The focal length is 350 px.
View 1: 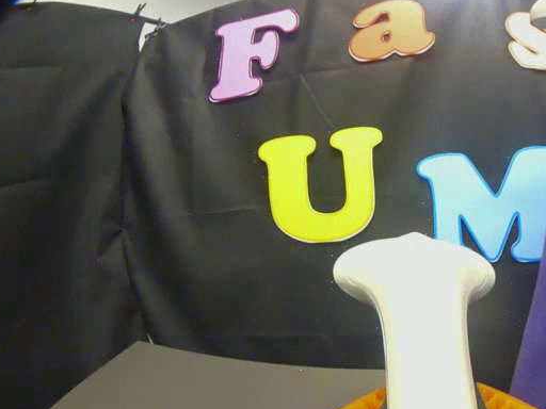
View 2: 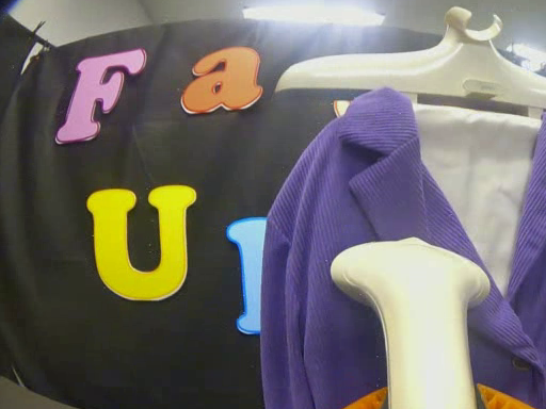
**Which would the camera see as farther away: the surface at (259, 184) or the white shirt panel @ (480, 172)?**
the surface at (259, 184)

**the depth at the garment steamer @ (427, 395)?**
about 3.5 inches

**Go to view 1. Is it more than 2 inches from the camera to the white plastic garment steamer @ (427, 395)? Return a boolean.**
true

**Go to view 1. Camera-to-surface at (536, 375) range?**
about 8.5 inches

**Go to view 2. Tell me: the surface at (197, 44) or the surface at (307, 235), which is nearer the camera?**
the surface at (307, 235)

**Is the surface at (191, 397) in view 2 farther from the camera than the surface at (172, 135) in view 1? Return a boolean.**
false

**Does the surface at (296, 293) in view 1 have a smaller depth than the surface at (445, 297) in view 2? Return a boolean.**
false

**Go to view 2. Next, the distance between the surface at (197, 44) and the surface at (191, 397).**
about 42.9 inches

